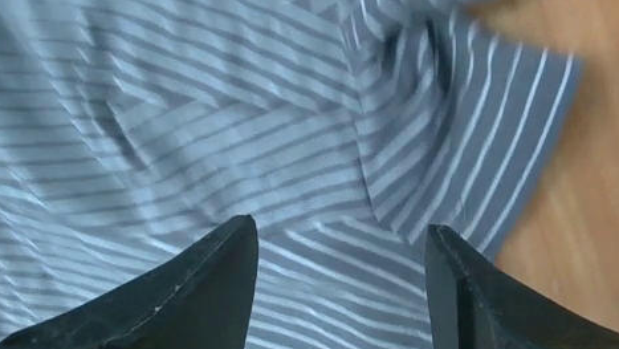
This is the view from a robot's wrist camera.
0.03 metres forward along the gripper axis — would that still leave it short of the striped cloth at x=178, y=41?
=> yes
What's the lateral misalignment of the striped cloth relative to the jaws?
=> left 0.055 metres
